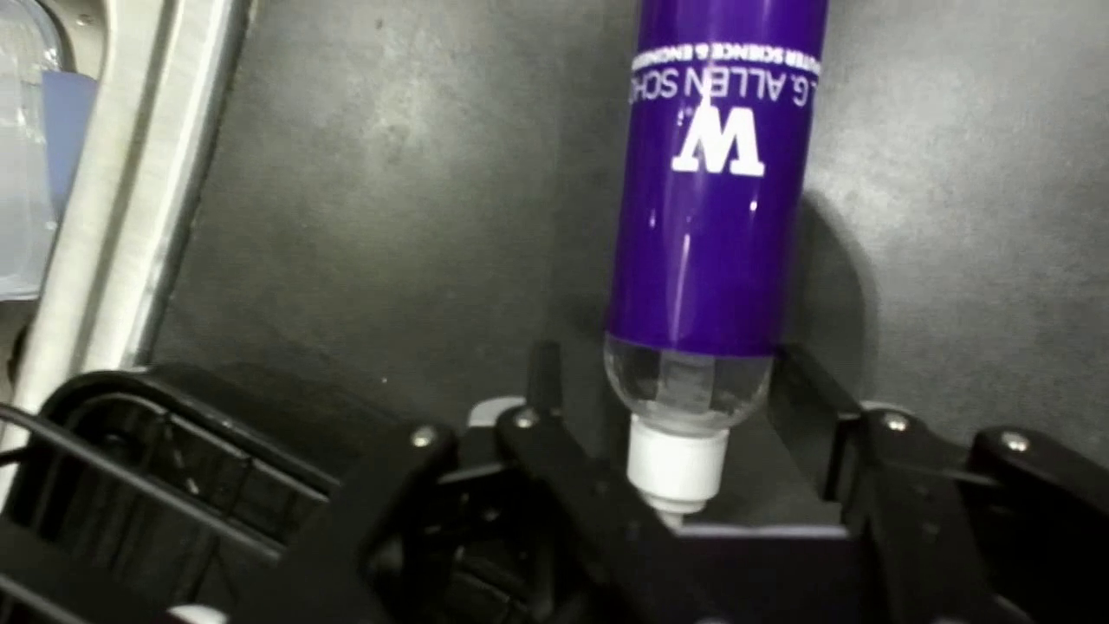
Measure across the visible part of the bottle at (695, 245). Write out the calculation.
Real size: about 4.0 cm
Endpoints: (617, 236), (788, 256)
Size in pixels = sqrt((788 - 617)^2 + (256 - 236)^2) = 172 px
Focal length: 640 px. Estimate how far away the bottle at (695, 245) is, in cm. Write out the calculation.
Distance from the camera = focal length * real size / size in pixels = 640 * 4.0 / 172 = 14.9 cm
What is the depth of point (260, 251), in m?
0.219
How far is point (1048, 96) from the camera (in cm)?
18.1
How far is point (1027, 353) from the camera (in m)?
0.192
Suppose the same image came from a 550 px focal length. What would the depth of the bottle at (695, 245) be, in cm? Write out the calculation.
Distance from the camera = focal length * real size / size in pixels = 550 * 4.0 / 172 = 12.8 cm
